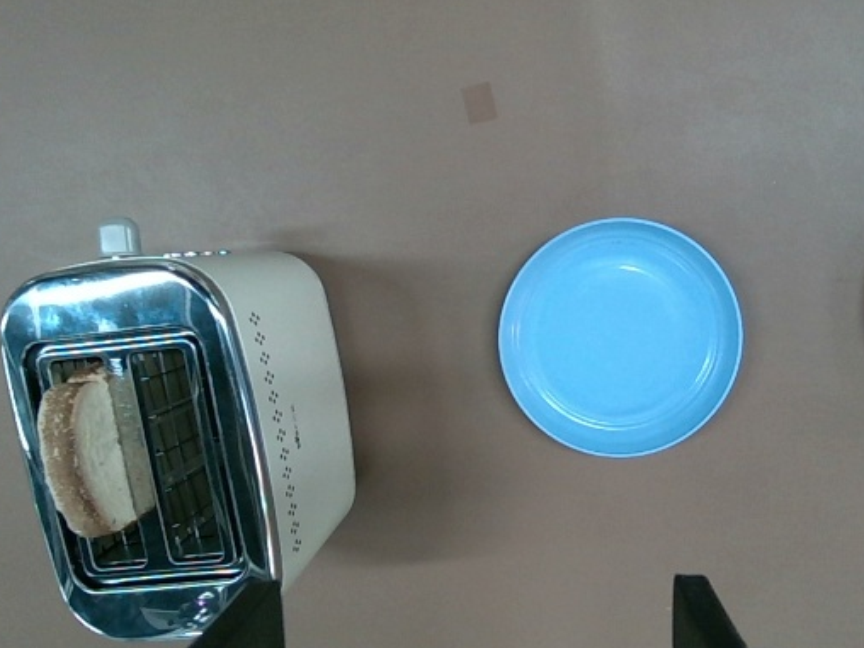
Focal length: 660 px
Would a rightward sideways sweep of the gripper, in the camera's view, be the direction that could clip the toaster?

No.

After a pan to centre the toaster that stops halfway, on which side of centre does the toaster remain, left or right?

Left.

